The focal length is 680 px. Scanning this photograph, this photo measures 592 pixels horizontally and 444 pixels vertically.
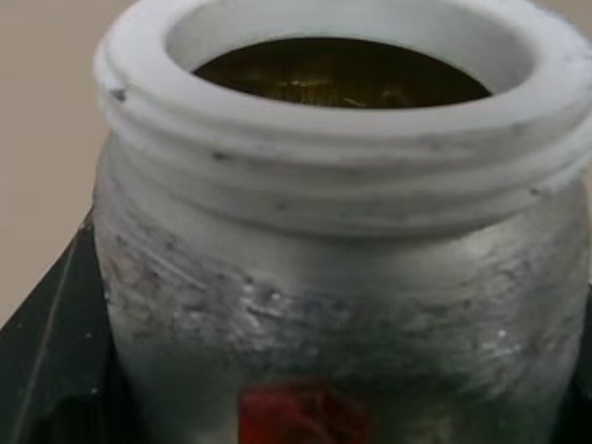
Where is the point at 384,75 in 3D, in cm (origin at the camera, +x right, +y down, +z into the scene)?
(0.9, -1.5, 7.1)

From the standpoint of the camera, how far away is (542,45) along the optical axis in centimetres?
6.2

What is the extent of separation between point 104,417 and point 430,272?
0.101ft

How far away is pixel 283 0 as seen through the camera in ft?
0.220

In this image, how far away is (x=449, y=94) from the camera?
0.069 meters

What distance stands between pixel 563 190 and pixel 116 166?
3.7 centimetres

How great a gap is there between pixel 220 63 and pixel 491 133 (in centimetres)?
2.9

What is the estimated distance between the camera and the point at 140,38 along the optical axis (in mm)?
58

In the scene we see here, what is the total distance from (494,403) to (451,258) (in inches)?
0.56

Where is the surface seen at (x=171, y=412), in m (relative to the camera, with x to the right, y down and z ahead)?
(-0.011, 0.017, 0.062)

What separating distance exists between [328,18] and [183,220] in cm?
2.8

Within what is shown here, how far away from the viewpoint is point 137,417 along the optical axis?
65mm

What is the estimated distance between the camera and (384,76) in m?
0.071

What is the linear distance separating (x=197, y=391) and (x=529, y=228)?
1.21 inches

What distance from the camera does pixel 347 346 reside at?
2.16 inches

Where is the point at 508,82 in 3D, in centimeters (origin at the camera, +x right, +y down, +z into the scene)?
(2.0, -1.3, 6.4)

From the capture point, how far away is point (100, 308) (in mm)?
67

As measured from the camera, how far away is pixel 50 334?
0.064 m
